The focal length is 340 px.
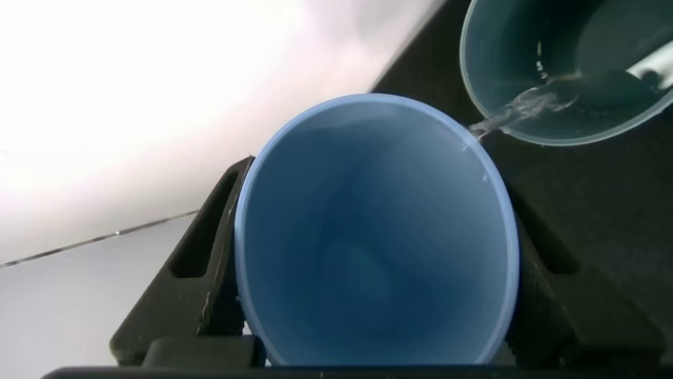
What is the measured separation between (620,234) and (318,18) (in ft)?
0.716

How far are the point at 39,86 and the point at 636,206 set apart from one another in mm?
330

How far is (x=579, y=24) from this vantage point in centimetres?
16.8

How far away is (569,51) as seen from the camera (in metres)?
0.174

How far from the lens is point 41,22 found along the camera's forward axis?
0.514 ft

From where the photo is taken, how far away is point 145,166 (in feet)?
0.907

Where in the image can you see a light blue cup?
[378,232]

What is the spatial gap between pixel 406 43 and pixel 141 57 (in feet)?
0.605

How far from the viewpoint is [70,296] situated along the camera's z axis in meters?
0.319

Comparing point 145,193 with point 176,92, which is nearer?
point 176,92

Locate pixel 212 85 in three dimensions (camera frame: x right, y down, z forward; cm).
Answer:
(-7.9, -6.9, 22.9)

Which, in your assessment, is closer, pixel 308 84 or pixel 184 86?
pixel 184 86

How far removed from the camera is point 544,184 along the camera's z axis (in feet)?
0.705

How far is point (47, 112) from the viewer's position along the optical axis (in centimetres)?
19.8

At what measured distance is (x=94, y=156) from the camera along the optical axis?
0.243 meters

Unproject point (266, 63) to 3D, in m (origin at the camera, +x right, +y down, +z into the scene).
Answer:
(-0.043, -0.085, 0.230)

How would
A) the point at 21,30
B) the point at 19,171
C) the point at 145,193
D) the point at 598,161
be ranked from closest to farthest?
the point at 21,30, the point at 598,161, the point at 19,171, the point at 145,193

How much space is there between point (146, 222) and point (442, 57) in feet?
1.055
